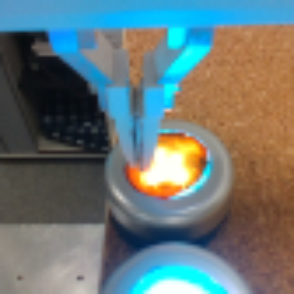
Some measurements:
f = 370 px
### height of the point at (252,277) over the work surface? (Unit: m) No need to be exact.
Around 0.00 m

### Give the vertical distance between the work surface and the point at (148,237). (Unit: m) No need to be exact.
Around 0.02 m

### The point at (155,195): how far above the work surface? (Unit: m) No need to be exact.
Around 0.04 m

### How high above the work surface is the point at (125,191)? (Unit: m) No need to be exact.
Around 0.04 m

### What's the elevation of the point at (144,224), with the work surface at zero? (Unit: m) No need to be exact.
Around 0.03 m

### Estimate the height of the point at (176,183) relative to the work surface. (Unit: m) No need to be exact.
Around 0.04 m

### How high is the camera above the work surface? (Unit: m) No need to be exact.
Around 0.19 m

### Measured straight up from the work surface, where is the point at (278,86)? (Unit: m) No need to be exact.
Around 0.00 m

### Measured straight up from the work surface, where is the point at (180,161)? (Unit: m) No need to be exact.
Around 0.04 m

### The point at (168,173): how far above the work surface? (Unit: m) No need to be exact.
Around 0.04 m

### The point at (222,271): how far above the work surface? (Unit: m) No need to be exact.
Around 0.04 m

